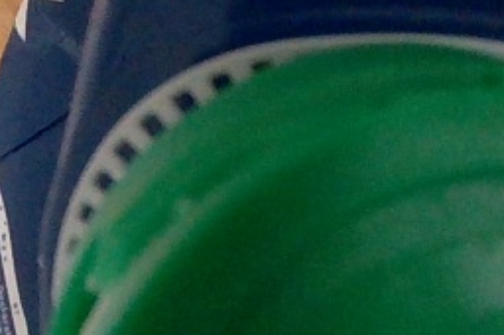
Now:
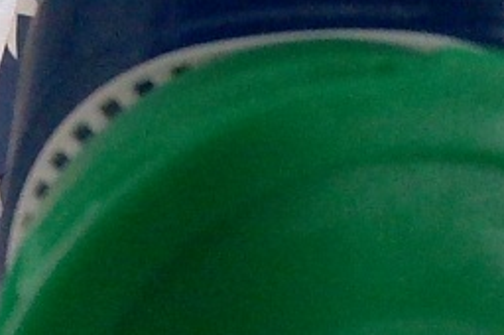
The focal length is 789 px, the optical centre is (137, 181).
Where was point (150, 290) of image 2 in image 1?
moved
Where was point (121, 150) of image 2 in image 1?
moved
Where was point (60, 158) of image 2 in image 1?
moved
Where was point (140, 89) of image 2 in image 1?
moved
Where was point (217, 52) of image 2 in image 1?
moved
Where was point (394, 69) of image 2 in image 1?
moved
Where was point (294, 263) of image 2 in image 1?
moved
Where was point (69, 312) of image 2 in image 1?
moved
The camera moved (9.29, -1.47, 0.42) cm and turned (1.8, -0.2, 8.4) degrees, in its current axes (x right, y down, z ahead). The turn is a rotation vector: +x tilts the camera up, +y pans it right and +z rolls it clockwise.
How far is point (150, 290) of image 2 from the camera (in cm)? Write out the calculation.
Match in image 1: it moved, so can't triangulate
Depth ~ 6.3 cm
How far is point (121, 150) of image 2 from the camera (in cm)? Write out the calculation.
Match in image 1: it moved, so can't triangulate
Depth ~ 6.7 cm
